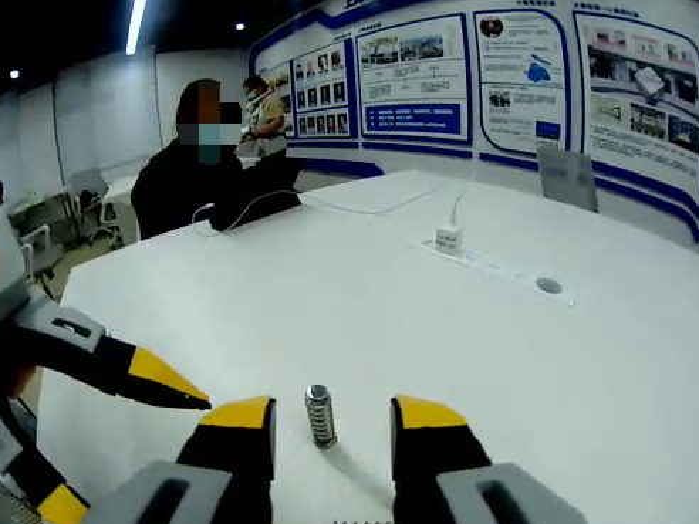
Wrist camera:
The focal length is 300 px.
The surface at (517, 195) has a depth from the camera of 81.9 centimetres.
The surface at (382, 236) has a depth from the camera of 52.6 centimetres.
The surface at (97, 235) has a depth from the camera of 300.8 centimetres.
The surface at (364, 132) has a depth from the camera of 280.6 centimetres.
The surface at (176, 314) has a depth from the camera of 32.4 centimetres.
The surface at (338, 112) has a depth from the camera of 293.1 centimetres.
